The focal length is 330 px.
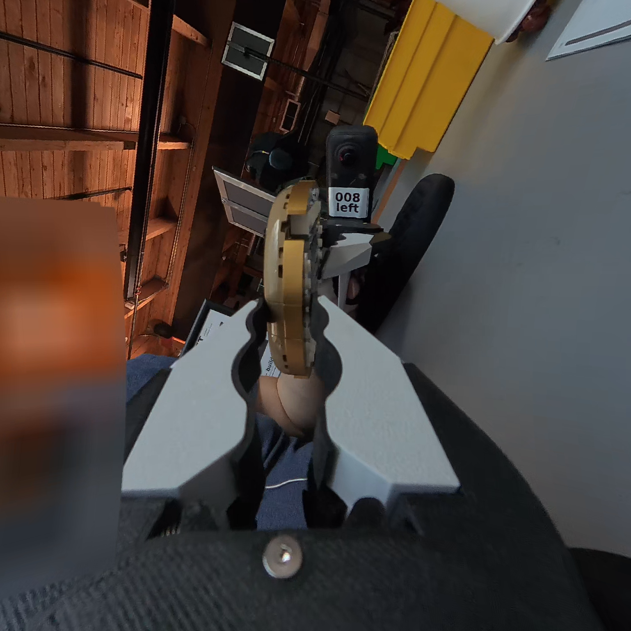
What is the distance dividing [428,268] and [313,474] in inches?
8.35

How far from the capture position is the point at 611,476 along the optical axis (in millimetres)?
91

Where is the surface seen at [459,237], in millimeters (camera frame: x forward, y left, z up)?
(256, -104, 57)

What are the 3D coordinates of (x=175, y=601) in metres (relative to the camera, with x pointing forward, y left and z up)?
(0.043, 0.019, -0.039)

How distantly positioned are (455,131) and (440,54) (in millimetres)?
94

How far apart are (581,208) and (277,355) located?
14.0 centimetres

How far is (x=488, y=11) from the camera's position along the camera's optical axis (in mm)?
279

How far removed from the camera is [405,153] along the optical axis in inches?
18.04

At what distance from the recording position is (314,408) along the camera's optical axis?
0.427m

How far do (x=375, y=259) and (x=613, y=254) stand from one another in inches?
10.53

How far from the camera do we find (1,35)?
7.264ft

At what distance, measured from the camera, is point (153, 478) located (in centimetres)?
6.1

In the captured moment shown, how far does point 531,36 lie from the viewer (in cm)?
29.4

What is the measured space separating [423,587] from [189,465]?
4.5 centimetres

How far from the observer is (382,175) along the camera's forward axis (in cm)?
94.0

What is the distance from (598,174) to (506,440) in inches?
4.46

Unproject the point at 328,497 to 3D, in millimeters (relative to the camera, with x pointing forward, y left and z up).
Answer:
(238, -8, -134)

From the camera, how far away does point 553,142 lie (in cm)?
18.9
